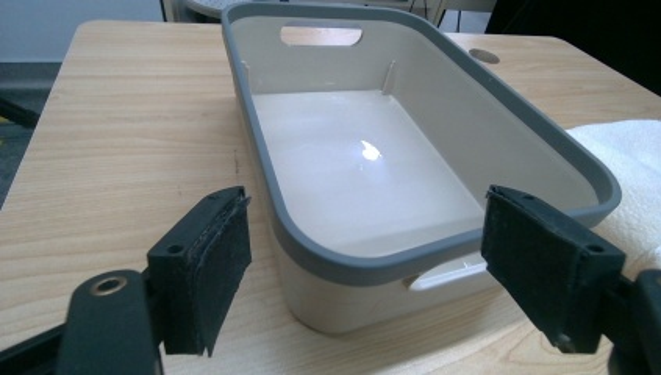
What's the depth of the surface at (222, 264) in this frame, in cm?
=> Around 7.9 centimeters.
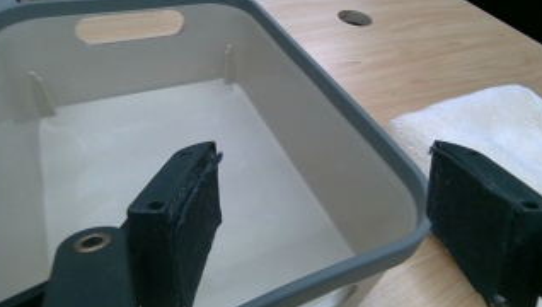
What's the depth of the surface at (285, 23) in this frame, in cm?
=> Around 48.2 centimeters.
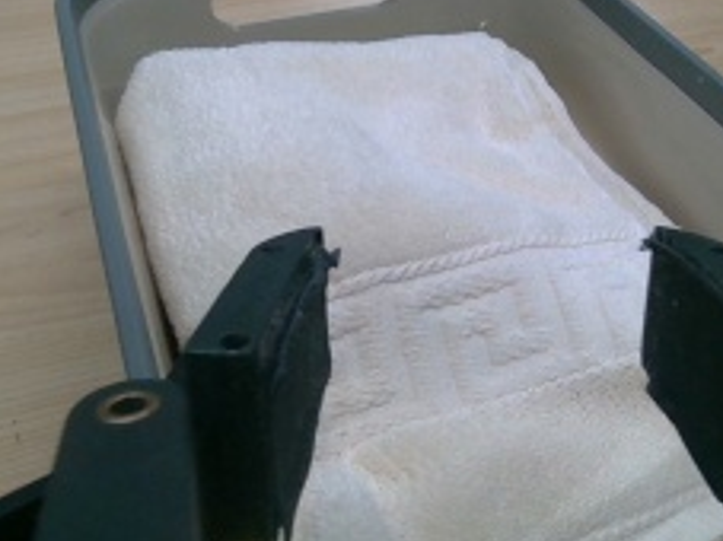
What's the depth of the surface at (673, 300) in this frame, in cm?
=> Around 9.0 centimeters.
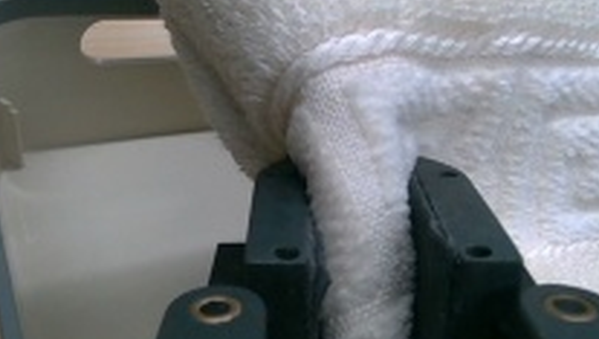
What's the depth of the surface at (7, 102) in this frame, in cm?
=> Around 28.8 centimeters.
